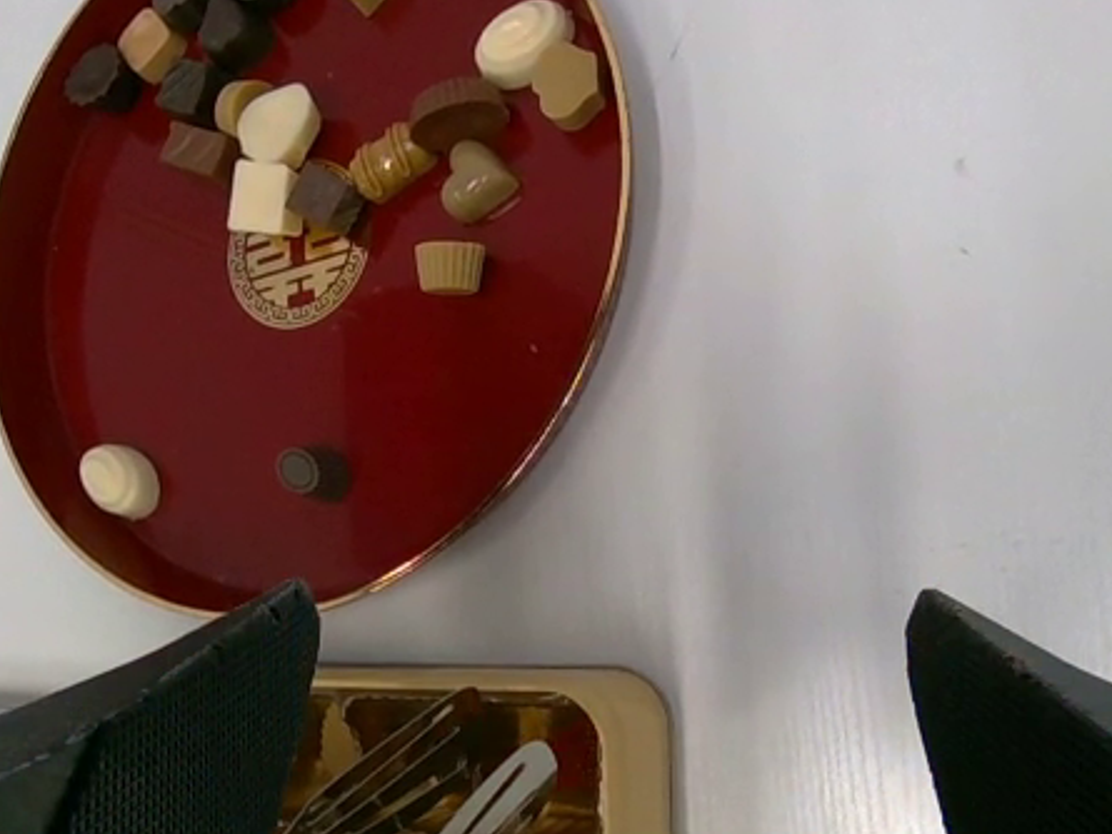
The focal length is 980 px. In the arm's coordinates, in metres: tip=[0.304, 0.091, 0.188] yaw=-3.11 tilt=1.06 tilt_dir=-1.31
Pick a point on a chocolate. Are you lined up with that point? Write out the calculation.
Chocolate: pixel (103, 81)
Spot straight below the gripper: (819, 620)
Offset right in the image ≈ -0.297 m
Offset up in the image ≈ 0.228 m
Image right, in the arm's axes = (cos(yaw), sin(yaw)) = (cos(-3.11), sin(-3.11)) = (-1.000, -0.032)
Image up, in the arm's axes = (-sin(yaw), cos(yaw)) = (0.032, -1.000)
Move = offset right × image right + offset up × image up = -0.297 × (-1.000, -0.032) + 0.228 × (0.032, -1.000) = (0.304, -0.218) m
Target = tip + move = (0.304, 0.091) + (0.304, -0.218) = (0.608, -0.127) m
Length of the move = √(0.304² + (-0.218)²) = 0.374 m
Lined up (within 0.02 m)? 0.374 ≥ 0.02, so no
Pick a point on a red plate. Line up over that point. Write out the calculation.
Red plate: pixel (118, 335)
Spot straight below the gripper: (819, 620)
Offset right in the image ≈ -0.299 m
Offset up in the image ≈ 0.121 m
Image right, in the arm's axes = (cos(yaw), sin(yaw)) = (cos(-3.11), sin(-3.11)) = (-1.000, -0.032)
Image up, in the arm's axes = (-sin(yaw), cos(yaw)) = (0.032, -1.000)
Move = offset right × image right + offset up × image up = -0.299 × (-1.000, -0.032) + 0.121 × (0.032, -1.000) = (0.303, -0.111) m
Target = tip + move = (0.304, 0.091) + (0.303, -0.111) = (0.607, -0.020) m
Length of the move = √(0.303² + (-0.111)²) = 0.323 m
Lined up already (within 0.02 m)? 0.323 ≥ 0.02, so no
